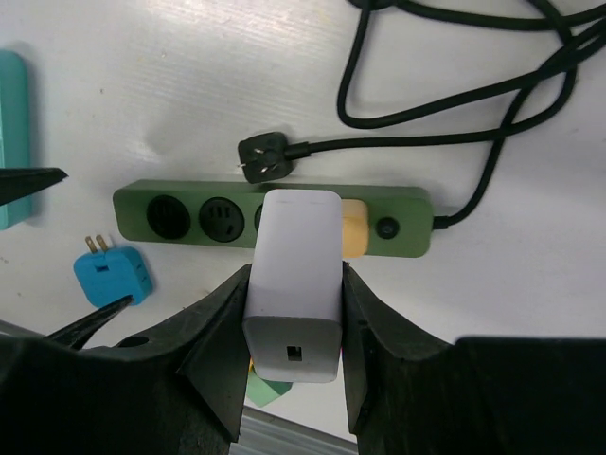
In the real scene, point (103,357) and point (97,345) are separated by 0.432 m, point to point.
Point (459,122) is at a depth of 0.259 m.
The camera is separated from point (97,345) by 0.403 m.
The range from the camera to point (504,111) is 0.252 m.
